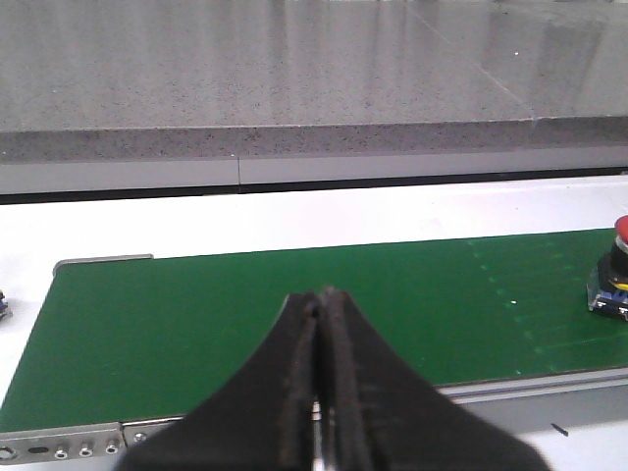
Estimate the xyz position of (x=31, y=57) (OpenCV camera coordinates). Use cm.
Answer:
(-41.5, -23.0, 71.2)

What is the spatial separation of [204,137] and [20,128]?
0.198 metres

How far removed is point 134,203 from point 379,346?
0.560 m

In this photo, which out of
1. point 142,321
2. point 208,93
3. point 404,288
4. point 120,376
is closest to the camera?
point 120,376

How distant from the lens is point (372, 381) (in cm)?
7.2

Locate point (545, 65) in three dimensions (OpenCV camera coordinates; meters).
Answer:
(0.366, -0.236, 0.771)

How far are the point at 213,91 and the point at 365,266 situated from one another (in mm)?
352

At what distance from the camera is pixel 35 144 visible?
0.542 meters

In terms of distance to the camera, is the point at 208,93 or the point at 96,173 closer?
the point at 96,173

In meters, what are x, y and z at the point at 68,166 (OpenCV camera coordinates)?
(-0.290, -0.056, 0.570)

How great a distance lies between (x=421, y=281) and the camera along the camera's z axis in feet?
1.318

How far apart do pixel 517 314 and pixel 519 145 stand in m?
0.316

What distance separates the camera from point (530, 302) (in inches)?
15.06

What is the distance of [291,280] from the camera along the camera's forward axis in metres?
0.398

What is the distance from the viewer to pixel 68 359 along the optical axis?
12.97 inches

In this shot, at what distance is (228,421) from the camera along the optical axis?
6.1cm

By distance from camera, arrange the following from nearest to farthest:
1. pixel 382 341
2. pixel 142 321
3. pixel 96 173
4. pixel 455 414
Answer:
1. pixel 455 414
2. pixel 382 341
3. pixel 142 321
4. pixel 96 173

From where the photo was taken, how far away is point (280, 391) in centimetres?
7.0

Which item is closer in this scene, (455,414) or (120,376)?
(455,414)

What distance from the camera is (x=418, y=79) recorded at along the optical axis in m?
0.698

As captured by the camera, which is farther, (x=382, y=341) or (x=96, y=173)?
(x=96, y=173)

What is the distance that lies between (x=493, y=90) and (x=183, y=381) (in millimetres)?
563

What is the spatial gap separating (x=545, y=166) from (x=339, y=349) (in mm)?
659
